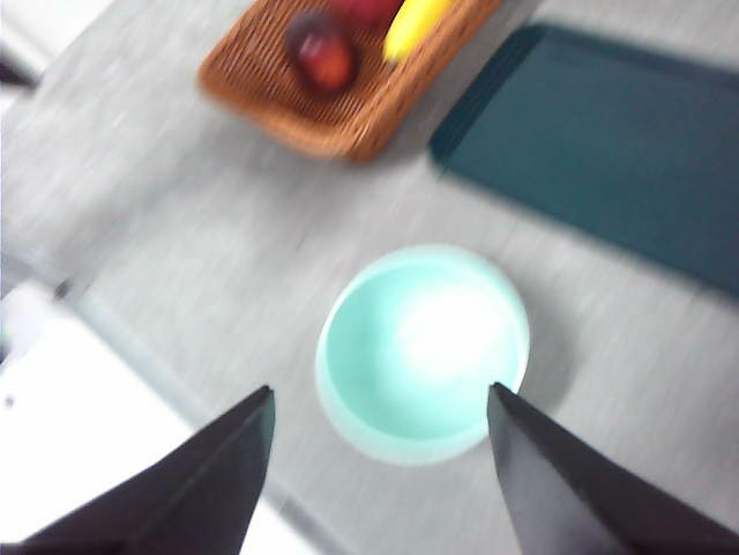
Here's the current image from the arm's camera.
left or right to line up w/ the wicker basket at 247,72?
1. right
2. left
2
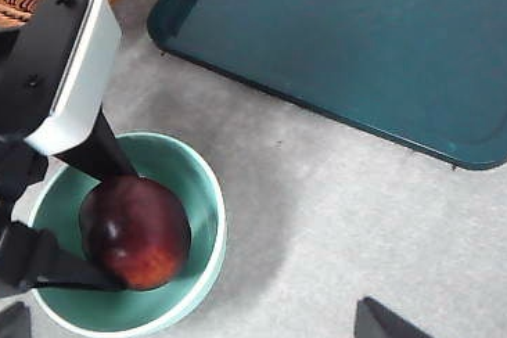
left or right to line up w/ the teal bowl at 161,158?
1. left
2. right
1
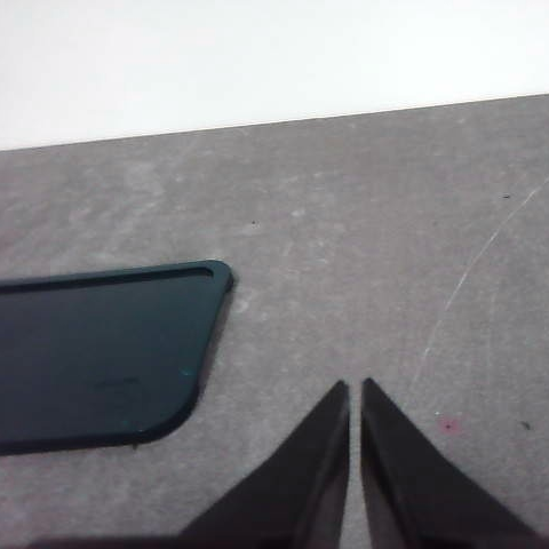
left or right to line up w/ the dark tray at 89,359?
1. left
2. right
1
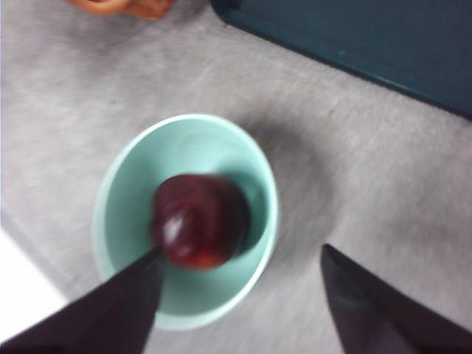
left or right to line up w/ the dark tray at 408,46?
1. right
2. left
1
